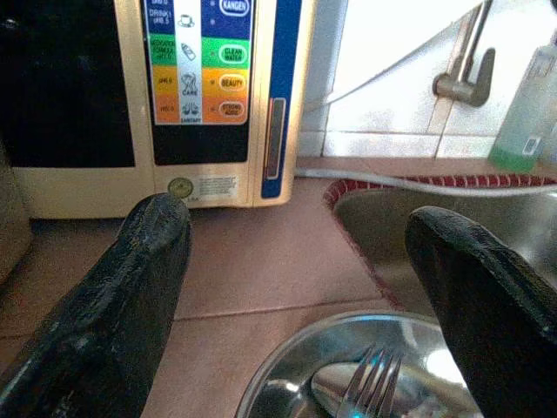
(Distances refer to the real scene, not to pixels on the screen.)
line length pixel 158,334 to pixel 299,380 ... 13.4 cm
farthest of pixel 458,345 and pixel 279,138 ... pixel 279,138
3D dist pixel 394,134 to pixel 458,345 ... 47.6 cm
pixel 394,134 depth estimate ... 51.6 cm
pixel 158,334 distance to camera ... 7.6 cm
pixel 240,224 camera depth ... 33.2 cm
pixel 158,52 z-depth ... 22.8 cm
depth of pixel 299,380 ... 18.7 cm
